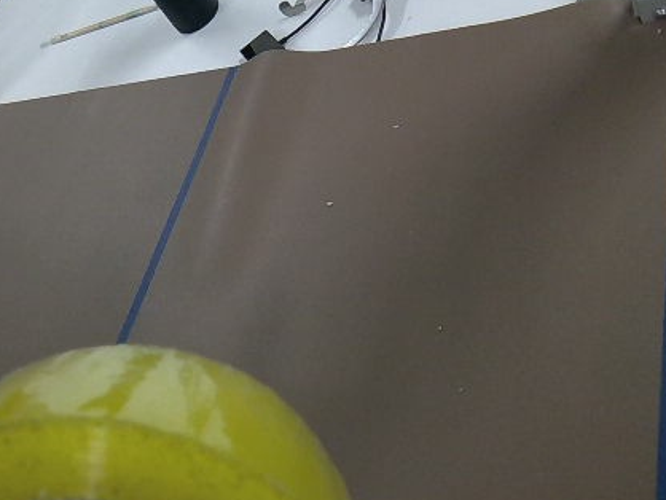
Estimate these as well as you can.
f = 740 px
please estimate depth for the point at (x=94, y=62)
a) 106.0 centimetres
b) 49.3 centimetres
a

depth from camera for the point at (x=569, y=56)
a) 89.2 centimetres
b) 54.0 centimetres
b

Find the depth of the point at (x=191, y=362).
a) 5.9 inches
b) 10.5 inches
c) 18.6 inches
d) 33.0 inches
a

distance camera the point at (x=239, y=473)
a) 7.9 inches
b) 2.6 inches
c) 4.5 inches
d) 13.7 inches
c

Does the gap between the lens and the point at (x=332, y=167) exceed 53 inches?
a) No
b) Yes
a

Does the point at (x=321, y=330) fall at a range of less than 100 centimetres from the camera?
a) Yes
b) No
a

